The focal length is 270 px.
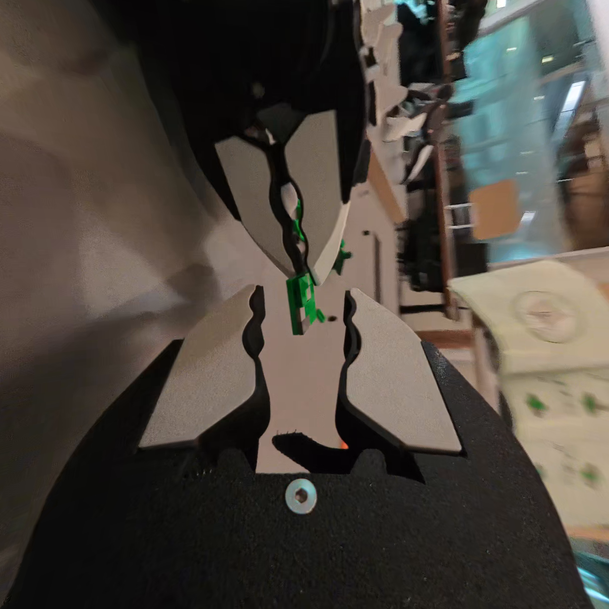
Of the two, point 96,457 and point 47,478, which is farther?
point 47,478

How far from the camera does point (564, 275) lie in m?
0.422

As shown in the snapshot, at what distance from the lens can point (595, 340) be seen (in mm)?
363

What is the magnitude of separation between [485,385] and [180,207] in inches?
17.66

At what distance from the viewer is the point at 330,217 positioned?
0.144m

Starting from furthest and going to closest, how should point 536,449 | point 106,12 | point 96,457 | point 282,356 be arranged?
point 536,449 > point 282,356 > point 106,12 > point 96,457

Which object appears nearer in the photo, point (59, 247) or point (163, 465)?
point (163, 465)

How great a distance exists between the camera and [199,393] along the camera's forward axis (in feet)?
0.237

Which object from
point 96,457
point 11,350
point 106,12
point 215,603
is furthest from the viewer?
point 106,12

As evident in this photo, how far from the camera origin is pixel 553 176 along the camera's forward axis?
3357 mm

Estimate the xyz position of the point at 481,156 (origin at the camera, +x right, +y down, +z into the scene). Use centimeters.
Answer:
(252.0, -209.6, 388.4)

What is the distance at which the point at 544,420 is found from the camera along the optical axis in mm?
352

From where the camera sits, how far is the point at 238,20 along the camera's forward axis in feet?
0.365

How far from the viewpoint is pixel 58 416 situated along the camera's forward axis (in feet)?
0.350

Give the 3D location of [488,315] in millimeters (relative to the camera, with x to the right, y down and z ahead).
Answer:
(262, 17, 384)

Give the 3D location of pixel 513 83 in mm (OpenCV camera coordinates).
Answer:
(2928, -3081, 3858)

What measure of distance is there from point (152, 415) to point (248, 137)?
136 millimetres

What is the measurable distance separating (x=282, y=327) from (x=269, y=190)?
0.127m

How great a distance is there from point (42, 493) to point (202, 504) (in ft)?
0.339

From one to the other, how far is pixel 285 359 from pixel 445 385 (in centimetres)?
17.7

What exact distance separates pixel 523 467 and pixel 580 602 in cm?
2.0

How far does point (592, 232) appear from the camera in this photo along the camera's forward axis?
3.048 metres

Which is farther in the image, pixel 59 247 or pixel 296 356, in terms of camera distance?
pixel 296 356
